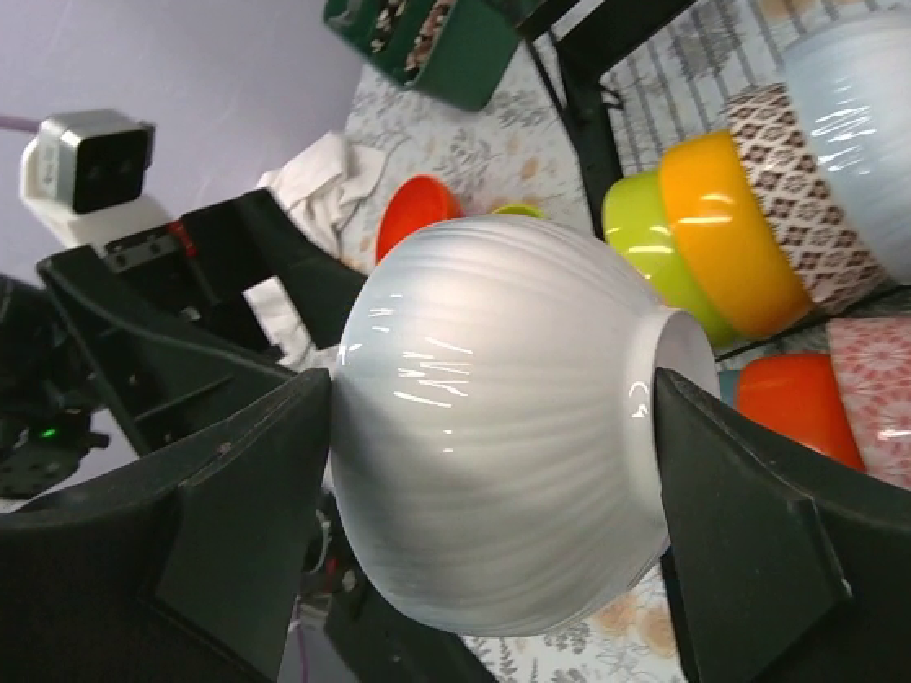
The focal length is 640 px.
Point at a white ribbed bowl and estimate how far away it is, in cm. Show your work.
Location: (504, 348)
Endpoints: (438, 626), (576, 234)
Apparent size = sqrt((576 - 438)**2 + (626 - 234)**2) = 416 px
Actual size ~ 9.8 cm
Depth = focal length * actual size / apparent size = 640 * 9.8 / 416 = 15.1 cm
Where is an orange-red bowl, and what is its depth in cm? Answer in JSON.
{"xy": [424, 202], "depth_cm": 60.3}
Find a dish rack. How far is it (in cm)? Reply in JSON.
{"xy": [673, 5], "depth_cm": 43.6}
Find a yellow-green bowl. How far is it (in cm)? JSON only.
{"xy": [638, 233], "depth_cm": 31.1}
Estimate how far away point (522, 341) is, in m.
0.139
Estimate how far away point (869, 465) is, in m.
0.210
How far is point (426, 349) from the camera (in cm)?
13.9
